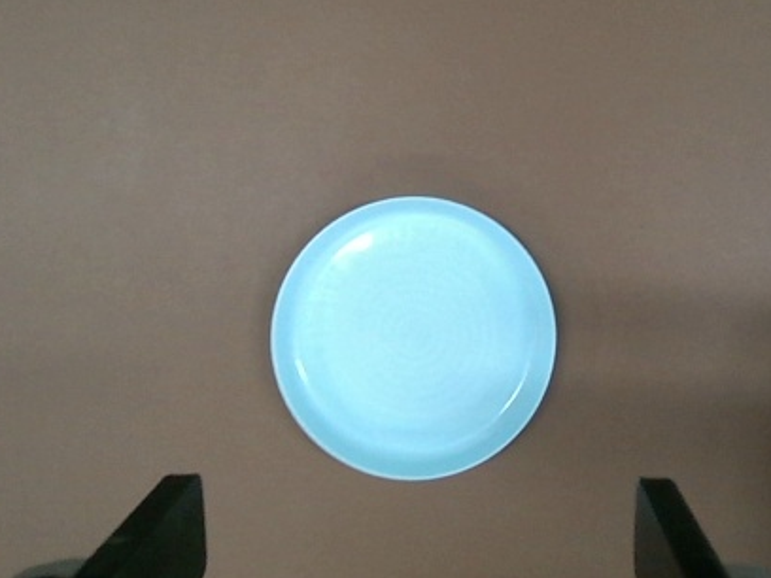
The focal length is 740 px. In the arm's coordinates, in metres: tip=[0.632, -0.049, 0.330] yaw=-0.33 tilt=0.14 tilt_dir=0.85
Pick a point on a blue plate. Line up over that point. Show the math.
Blue plate: at (414, 318)
Going straight down, the gripper lands at: (426, 353)
Error right in the image: about -0.007 m
Error up in the image: about 0.024 m
Image right, in the arm's axes = (cos(yaw), sin(yaw)) = (cos(-0.33), sin(-0.33)) = (0.946, -0.324)
Image up, in the arm's axes = (-sin(yaw), cos(yaw)) = (0.324, 0.946)
Move = error right * image right + error up * image up = -0.007 * (0.946, -0.324) + 0.024 * (0.324, 0.946) = (0.001, 0.025) m
New position = tip + move = (0.632, -0.049) + (0.001, 0.025) = (0.633, -0.024) m
Length of the move = sqrt(0.001^2 + 0.025^2) = 0.025 m
Lined up before the move (within 0.02 m)? 0.025 >= 0.02, so no
